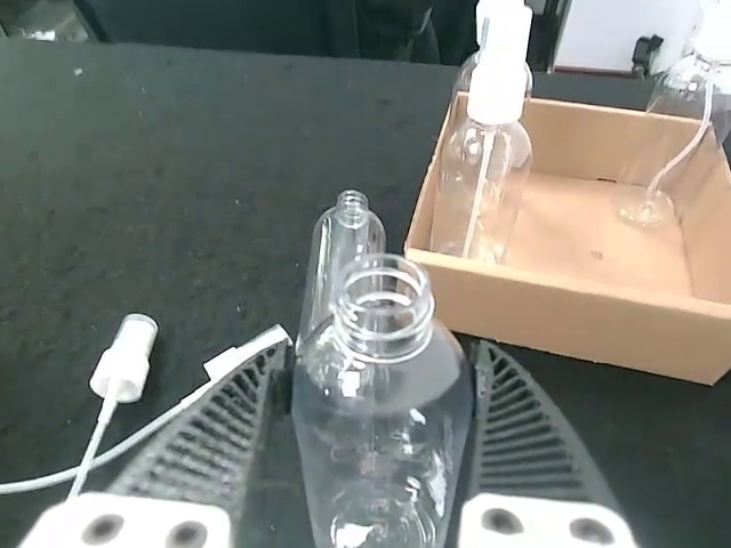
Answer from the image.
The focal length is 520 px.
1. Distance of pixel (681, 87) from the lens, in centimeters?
27
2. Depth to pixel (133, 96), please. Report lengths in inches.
17
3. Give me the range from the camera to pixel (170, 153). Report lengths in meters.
0.38
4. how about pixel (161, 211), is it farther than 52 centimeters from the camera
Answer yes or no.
No.
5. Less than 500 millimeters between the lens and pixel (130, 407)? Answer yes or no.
Yes.
